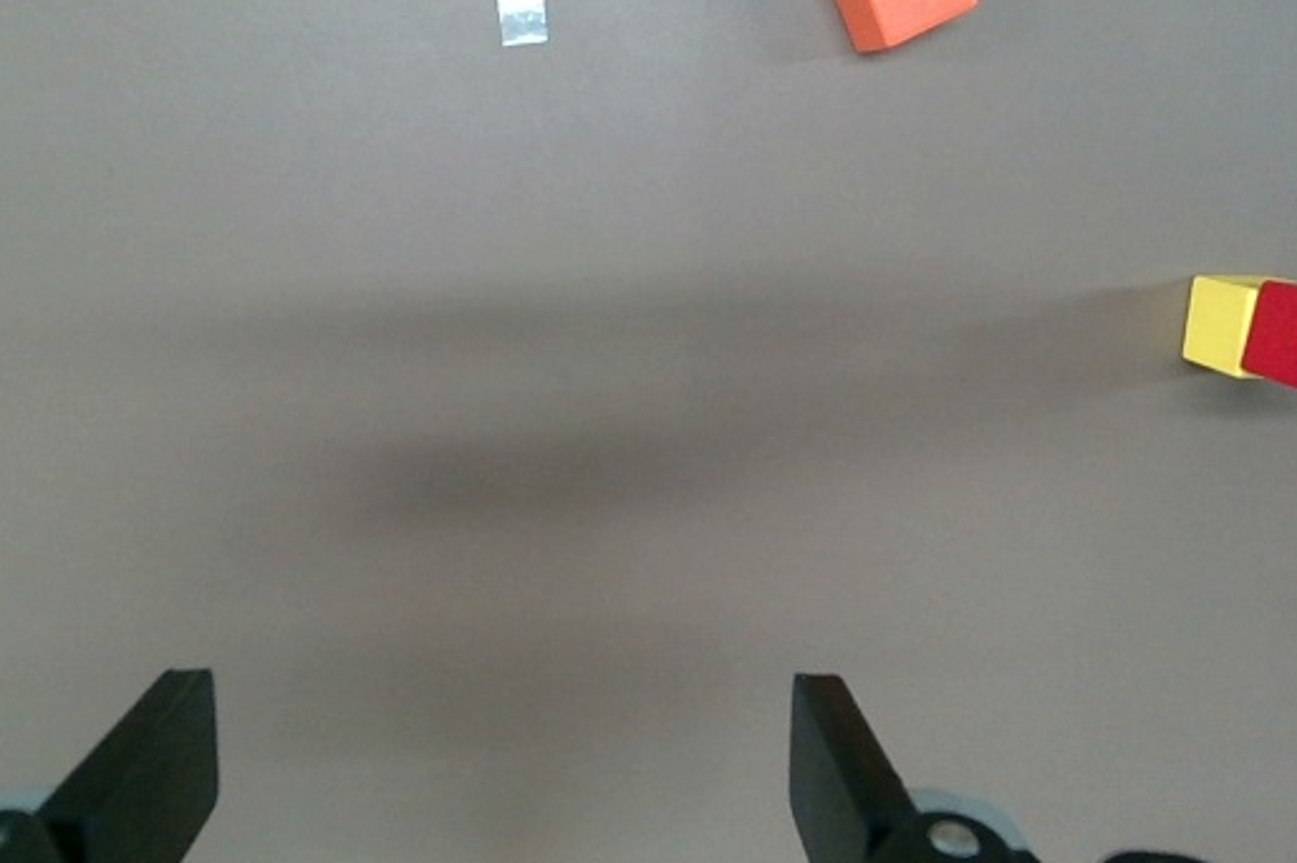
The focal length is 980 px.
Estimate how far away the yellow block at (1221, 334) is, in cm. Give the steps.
Physical size ≈ 5.2 cm
Edge pixels: (1215, 368), (1232, 276)
Apparent size = √((1232 − 1215)² + (368 − 276)²) = 94 px
Distance from the camera = focal length × physical size ÷ apparent size = 980 × 5.2 ÷ 94 = 54.2 cm
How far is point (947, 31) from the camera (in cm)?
52.4
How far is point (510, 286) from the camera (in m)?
0.544
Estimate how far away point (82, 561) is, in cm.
56.8
